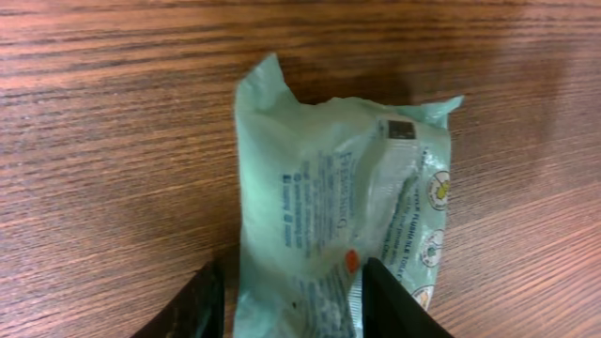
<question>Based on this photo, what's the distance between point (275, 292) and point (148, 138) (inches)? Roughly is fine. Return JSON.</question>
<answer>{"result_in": 2}</answer>
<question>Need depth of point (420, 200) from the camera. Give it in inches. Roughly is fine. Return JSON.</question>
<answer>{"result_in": 4}</answer>
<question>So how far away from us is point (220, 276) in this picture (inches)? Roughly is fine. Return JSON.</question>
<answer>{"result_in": 4}</answer>
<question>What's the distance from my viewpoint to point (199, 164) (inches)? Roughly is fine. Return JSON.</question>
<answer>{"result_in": 4}</answer>
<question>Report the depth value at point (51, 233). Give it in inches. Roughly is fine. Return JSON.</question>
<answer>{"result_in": 3}</answer>
